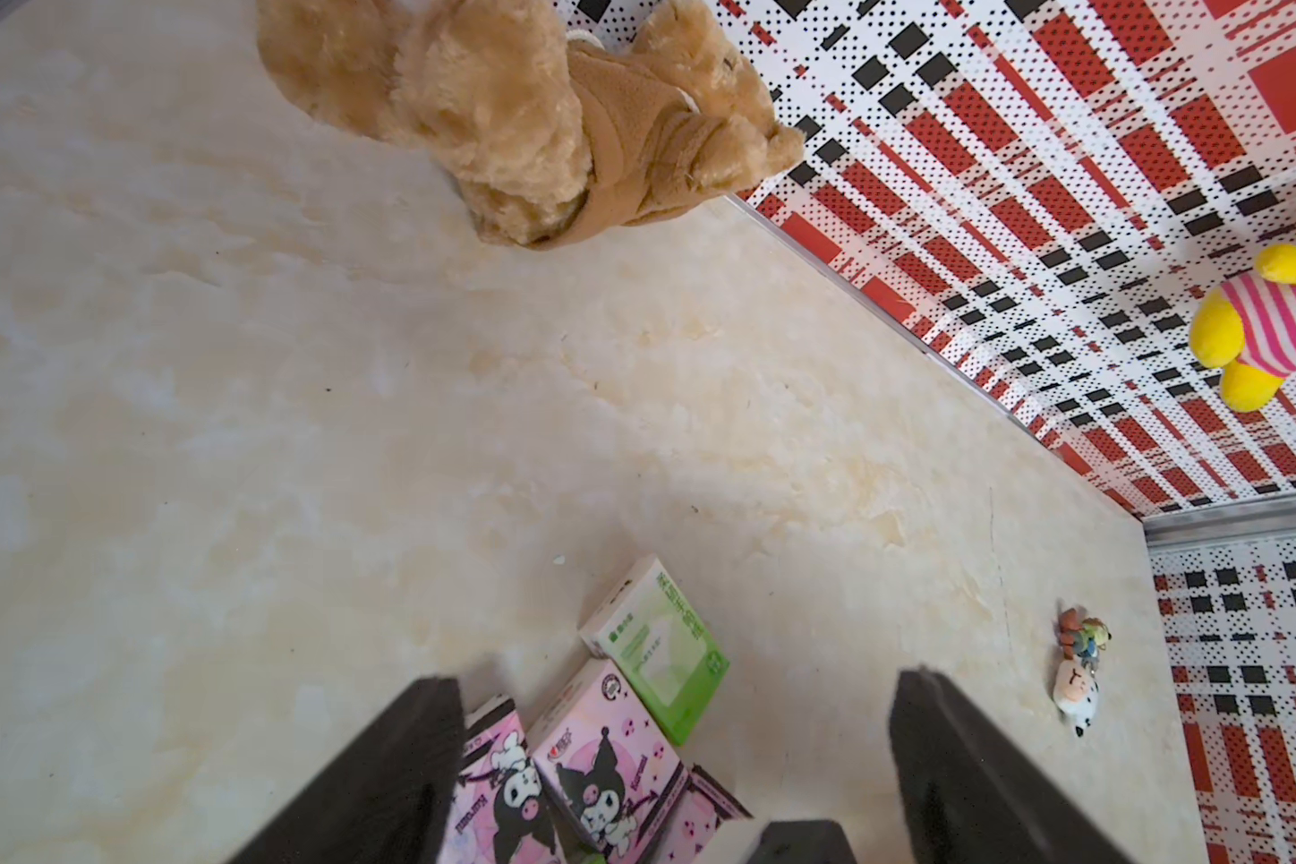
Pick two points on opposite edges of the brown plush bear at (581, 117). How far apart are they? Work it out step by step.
Actual size: about 29.8 cm
Edge pixels: (271, 75), (802, 147)
Apparent size = sqrt((802 - 271)^2 + (147 - 75)^2) = 536 px
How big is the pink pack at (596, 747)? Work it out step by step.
Actual size: about 7.6 cm
Edge pixels: (558, 695), (657, 831)
Apparent size = sqrt((657 - 558)^2 + (831 - 695)^2) = 168 px
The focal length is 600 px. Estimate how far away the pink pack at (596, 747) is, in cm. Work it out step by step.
Depth = focal length * actual size / apparent size = 600 * 7.6 / 168 = 27.1 cm
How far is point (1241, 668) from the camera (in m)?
0.740
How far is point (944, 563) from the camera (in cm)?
53.7
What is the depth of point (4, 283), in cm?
23.8
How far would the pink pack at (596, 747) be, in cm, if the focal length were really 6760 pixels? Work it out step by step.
Depth = focal length * actual size / apparent size = 6760 * 7.6 / 168 = 305.8 cm
